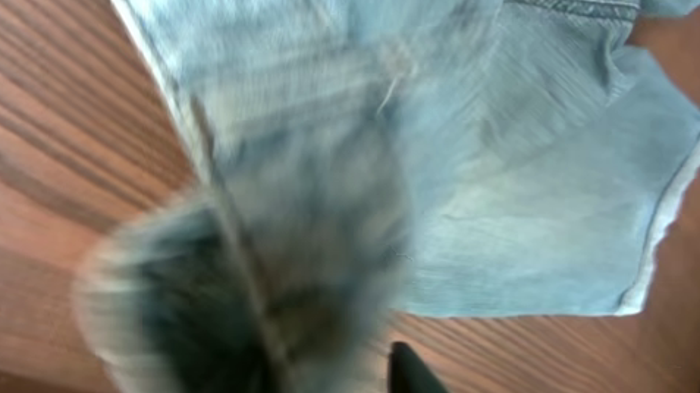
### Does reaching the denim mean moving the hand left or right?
right

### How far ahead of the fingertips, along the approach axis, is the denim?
8.6in

